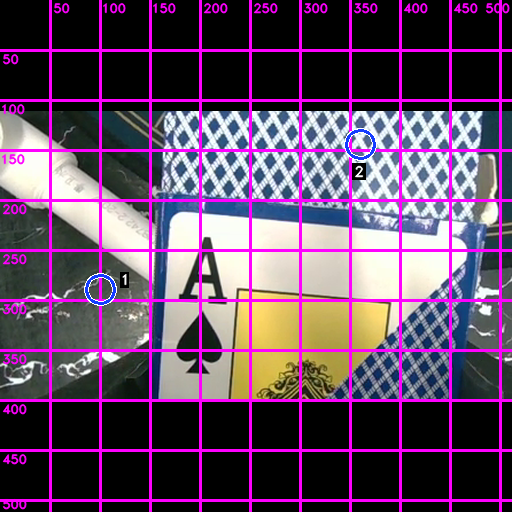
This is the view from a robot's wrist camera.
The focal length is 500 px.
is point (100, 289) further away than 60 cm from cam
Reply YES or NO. NO
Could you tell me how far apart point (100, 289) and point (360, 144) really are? 21.6 cm
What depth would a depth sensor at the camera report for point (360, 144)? 9.9 cm
